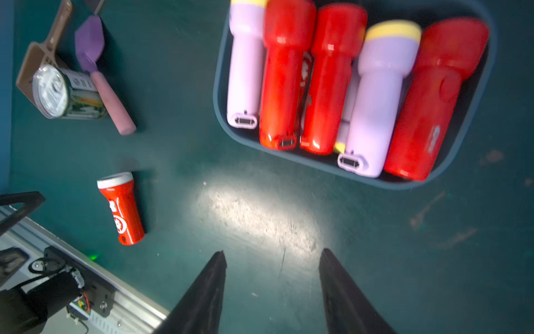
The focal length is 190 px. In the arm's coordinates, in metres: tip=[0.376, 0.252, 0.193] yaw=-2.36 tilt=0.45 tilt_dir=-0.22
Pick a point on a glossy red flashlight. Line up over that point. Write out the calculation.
Glossy red flashlight: pixel (455, 38)
Spot straight below the gripper: (301, 187)
Error right in the picture ~ 0.122 m
Error up in the picture ~ 0.136 m
Picture right, in the arm's axes = (cos(yaw), sin(yaw)) = (cos(-2.36), sin(-2.36)) = (-0.710, -0.704)
Picture up, in the arm's axes = (-sin(yaw), cos(yaw)) = (0.704, -0.710)
Move = error right * picture right + error up * picture up = 0.122 * (-0.710, -0.704) + 0.136 * (0.704, -0.710) = (0.009, -0.182) m
Goal = tip + move = (0.376, 0.252) + (0.009, -0.182) = (0.385, 0.070) m
Distance to move = sqrt(0.009**2 + (-0.182)**2) = 0.182 m
Lined up before the move (within 0.02 m)? 0.182 >= 0.02, so no
